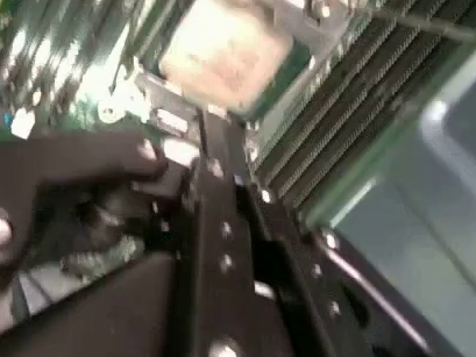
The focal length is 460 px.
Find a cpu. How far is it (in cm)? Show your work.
Pixel: (227, 55)
Opposite edges: (195, 100), (254, 6)
Size in pixels = sqrt((254 - 195)^2 + (100 - 6)^2) = 111 px
True size: about 4.2 cm
Distance from the camera = focal length * true size / size in pixels = 460 * 4.2 / 111 = 17.4 cm
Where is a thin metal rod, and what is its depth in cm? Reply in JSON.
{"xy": [414, 20], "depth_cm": 18.0}
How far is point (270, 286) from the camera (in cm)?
9.8
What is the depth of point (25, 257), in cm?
7.1
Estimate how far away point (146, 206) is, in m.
0.112
